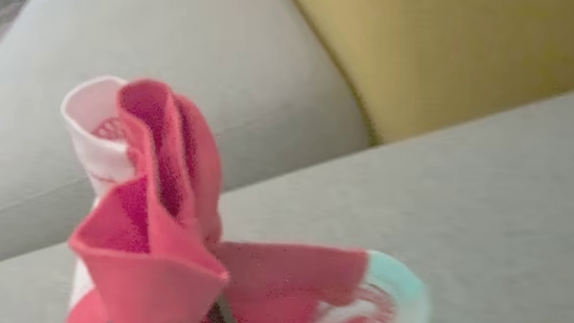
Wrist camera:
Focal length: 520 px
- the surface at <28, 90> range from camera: 62.4 centimetres.
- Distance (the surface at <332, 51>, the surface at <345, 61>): 4.5 centimetres.
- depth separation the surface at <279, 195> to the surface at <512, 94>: 13.3 centimetres.
